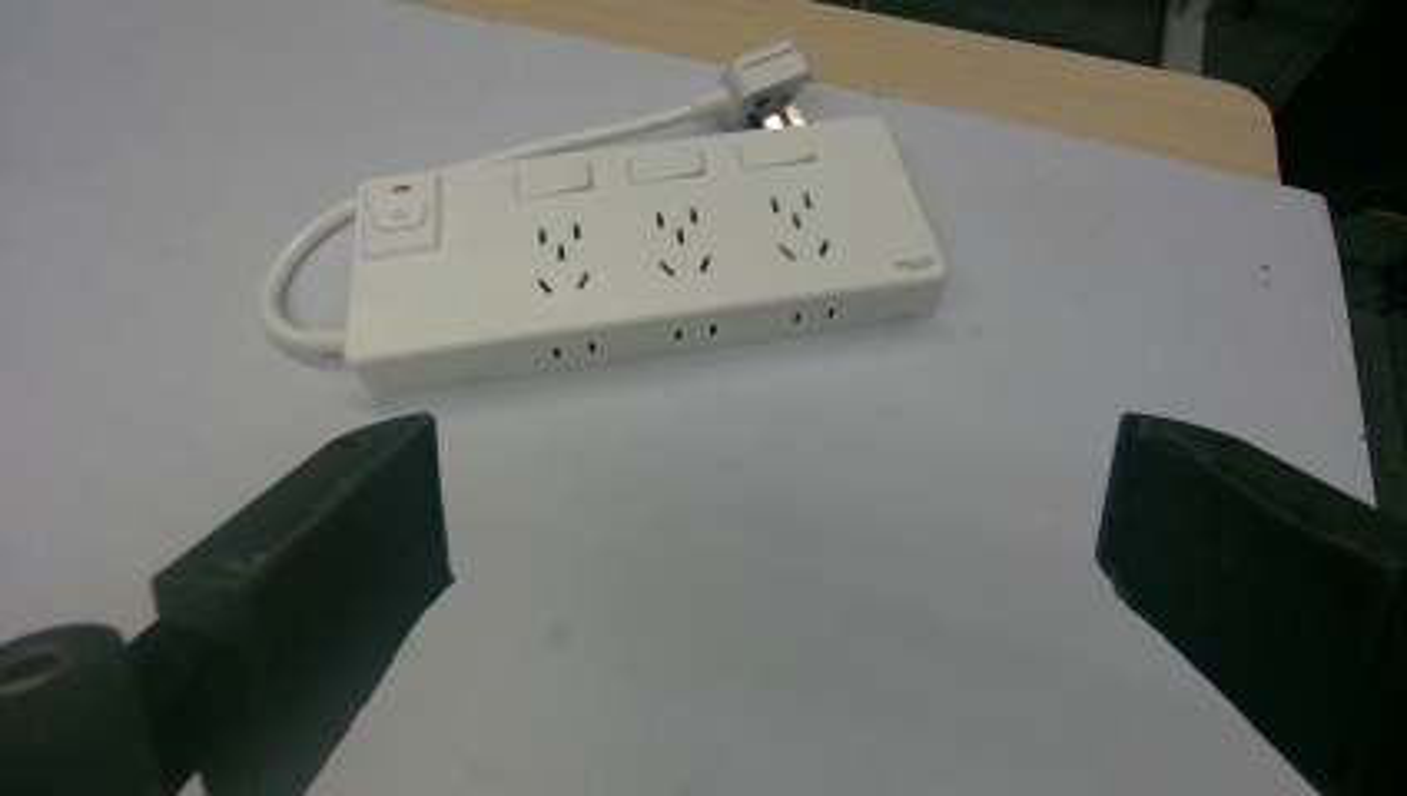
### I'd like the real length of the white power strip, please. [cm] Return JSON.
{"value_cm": 20.8}

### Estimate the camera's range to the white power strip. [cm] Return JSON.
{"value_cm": 26.2}

